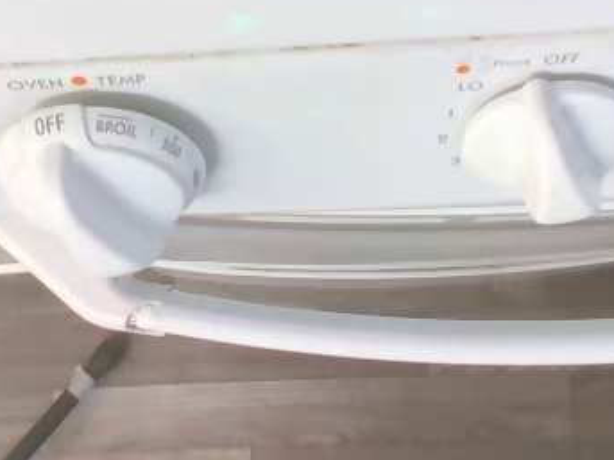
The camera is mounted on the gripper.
Is the oven-temp knob located at <95, 181>'s width under 1 inch?
(A) Yes
(B) No
B

How far away does the oven-door handle located at <464, 328> sit from the point where this was shot?
(A) 26.5 inches
(B) 15.6 inches
B

how far away is the oven-temp knob located at <95, 181> from the camera in this shot
(A) 11.6 inches
(B) 94.8 inches
(C) 23.4 inches
(D) 47.1 inches
A

